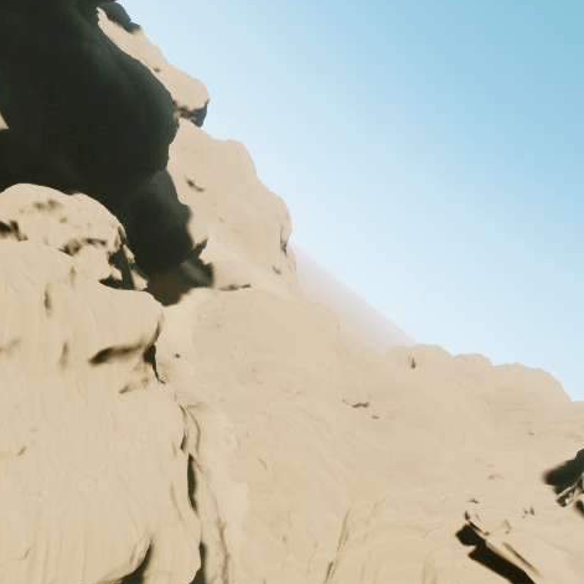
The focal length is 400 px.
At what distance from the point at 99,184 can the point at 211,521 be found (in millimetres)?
44995

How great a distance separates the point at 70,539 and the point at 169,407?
1310cm

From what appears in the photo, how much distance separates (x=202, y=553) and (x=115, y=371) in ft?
49.0

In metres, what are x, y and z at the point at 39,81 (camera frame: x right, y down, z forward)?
(-28.70, -23.88, 47.00)

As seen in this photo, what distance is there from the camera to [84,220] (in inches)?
1733

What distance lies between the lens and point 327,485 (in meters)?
34.9

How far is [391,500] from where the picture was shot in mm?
18829

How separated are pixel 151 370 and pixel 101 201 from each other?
35709mm

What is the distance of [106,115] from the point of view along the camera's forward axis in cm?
5485

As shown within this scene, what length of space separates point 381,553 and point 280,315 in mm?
45407

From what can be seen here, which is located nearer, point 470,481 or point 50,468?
point 50,468

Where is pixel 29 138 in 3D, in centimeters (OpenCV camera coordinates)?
(-2880, -1679, 4524)

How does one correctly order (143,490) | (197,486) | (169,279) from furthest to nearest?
1. (169,279)
2. (197,486)
3. (143,490)

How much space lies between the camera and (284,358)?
49.5 meters

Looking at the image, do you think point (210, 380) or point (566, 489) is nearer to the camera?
point (566, 489)

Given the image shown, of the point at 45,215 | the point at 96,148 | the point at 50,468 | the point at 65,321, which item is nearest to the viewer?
the point at 50,468

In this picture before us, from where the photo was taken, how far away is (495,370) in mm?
52283

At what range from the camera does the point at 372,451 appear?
124 ft

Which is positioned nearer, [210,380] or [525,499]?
[525,499]

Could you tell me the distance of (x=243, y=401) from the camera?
4857cm

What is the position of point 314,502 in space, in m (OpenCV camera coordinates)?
(1.99, 18.40, 33.93)

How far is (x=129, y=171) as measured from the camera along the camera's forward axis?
58333 millimetres

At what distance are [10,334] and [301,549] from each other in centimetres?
2504
